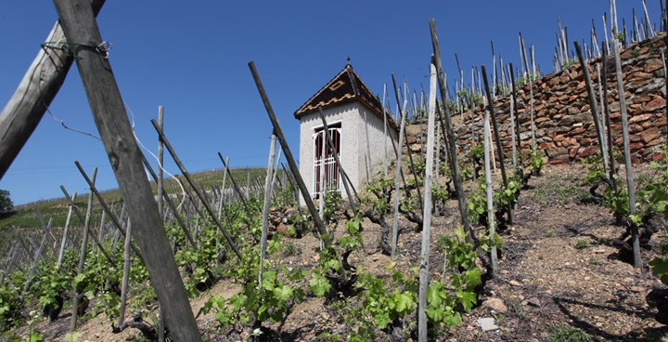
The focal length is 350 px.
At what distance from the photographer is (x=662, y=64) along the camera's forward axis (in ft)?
25.8

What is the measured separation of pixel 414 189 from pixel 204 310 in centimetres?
713

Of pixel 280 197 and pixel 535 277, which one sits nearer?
pixel 535 277

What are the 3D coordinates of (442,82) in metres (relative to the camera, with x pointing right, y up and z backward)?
(0.94, 0.77, -3.02)

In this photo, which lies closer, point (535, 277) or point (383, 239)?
point (535, 277)

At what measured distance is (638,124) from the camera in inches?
315

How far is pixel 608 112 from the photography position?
4395mm

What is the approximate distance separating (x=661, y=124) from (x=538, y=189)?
3.46 metres

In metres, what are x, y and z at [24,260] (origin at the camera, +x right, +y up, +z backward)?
(-11.06, -3.20, -12.43)

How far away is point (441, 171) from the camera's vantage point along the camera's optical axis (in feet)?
34.7

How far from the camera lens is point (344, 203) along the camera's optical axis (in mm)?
9656

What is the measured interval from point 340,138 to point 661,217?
7779 millimetres

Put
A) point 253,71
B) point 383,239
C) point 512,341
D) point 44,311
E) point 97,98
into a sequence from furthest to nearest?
point 44,311 → point 383,239 → point 253,71 → point 512,341 → point 97,98

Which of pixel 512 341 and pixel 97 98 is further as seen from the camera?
pixel 512 341

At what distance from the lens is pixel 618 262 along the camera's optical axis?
12.3 feet

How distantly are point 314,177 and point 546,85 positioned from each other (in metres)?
7.25

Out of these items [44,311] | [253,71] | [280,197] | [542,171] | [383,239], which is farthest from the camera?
[280,197]

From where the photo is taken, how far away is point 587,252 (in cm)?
409

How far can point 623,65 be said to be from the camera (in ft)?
28.1

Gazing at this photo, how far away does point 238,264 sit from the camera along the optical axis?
377 centimetres

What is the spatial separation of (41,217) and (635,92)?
13.8 meters

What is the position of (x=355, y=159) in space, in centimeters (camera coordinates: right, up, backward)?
(67, 35, -1061)

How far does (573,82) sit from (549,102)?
2.39 ft
